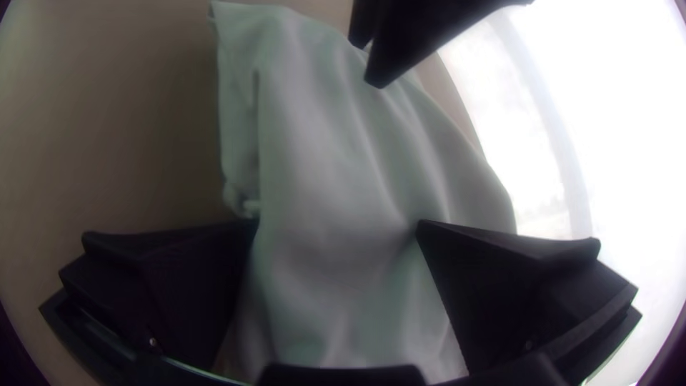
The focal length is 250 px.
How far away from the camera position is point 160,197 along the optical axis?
0.264 ft

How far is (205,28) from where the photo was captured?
0.362 feet

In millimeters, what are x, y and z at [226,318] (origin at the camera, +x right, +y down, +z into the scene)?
(-41, 54, 66)

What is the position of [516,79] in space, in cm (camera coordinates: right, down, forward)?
(39.8, -19.4, 44.0)

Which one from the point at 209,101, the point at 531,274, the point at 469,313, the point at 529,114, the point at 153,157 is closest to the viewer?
the point at 531,274

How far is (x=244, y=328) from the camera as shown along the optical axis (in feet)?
0.243

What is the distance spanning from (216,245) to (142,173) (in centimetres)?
5.1

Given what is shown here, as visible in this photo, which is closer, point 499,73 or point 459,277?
point 459,277

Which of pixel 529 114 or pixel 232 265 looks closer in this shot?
pixel 232 265

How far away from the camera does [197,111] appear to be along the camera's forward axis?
101 mm

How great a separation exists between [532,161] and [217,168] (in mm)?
577

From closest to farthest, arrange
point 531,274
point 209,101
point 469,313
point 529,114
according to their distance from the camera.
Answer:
point 531,274
point 469,313
point 209,101
point 529,114

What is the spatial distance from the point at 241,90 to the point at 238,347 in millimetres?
114

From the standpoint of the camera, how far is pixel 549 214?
0.397 metres

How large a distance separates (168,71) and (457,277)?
152mm

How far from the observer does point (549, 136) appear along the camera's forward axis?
39.8 cm

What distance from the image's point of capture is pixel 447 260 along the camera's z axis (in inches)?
2.99

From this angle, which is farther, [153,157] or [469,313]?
[153,157]

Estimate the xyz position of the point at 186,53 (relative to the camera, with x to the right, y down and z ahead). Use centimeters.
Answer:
(-8.4, -5.9, 10.1)

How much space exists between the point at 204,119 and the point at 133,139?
0.120 feet

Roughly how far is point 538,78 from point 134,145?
2.138ft

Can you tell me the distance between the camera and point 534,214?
0.424m

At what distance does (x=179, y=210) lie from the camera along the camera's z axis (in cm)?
8.5
